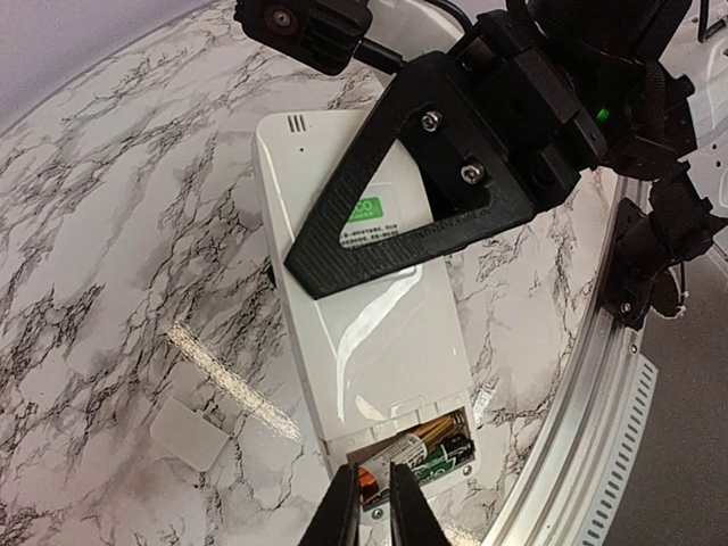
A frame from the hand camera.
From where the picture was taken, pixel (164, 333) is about 0.276 meters away.
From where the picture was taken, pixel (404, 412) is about 0.114 meters away.
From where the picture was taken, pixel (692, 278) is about 0.431 meters away.
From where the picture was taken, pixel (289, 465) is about 0.254 meters away.
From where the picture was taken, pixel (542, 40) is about 0.145 meters away.
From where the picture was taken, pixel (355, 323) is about 0.111 meters away.
